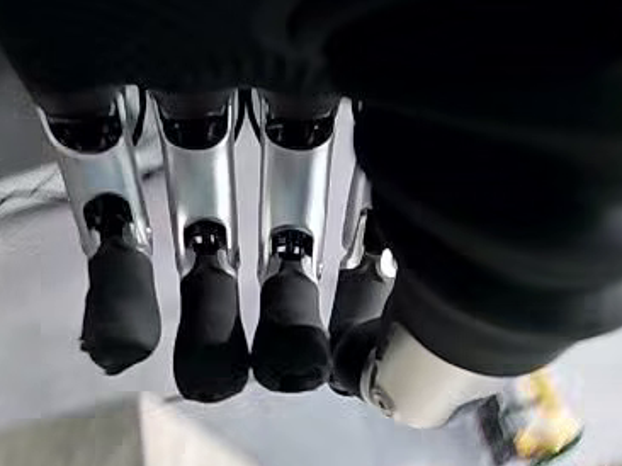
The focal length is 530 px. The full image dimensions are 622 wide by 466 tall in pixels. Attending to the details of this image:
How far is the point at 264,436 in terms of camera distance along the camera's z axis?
26.06 inches

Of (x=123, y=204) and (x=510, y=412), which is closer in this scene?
(x=123, y=204)

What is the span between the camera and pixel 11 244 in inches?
34.37

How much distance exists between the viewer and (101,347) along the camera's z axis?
0.391ft

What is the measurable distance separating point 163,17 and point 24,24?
0.067 feet

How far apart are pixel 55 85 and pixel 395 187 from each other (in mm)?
55

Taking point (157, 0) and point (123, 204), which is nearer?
point (157, 0)

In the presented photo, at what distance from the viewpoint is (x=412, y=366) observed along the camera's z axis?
98 millimetres

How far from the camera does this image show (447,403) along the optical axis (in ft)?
0.338

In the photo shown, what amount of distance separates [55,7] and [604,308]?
0.077 m

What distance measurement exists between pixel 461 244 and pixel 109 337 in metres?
0.086

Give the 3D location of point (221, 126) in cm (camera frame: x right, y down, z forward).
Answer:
(-2.2, -2.5, 13.2)

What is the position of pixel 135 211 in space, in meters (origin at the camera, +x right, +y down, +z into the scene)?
(-0.044, -0.005, 0.132)

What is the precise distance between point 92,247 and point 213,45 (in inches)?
3.00

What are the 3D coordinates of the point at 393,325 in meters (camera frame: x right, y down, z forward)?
(0.015, 0.017, 0.099)

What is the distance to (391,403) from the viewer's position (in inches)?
4.36

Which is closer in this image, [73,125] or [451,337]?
[451,337]

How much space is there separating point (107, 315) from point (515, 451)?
0.601 meters

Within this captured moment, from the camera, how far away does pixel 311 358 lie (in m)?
0.124

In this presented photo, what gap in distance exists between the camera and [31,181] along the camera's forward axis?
0.844 meters

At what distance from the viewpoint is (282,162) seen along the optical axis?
139 mm

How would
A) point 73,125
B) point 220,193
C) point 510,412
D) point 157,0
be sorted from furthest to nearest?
point 510,412 > point 220,193 > point 73,125 > point 157,0

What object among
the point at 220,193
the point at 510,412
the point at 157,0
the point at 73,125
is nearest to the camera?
the point at 157,0
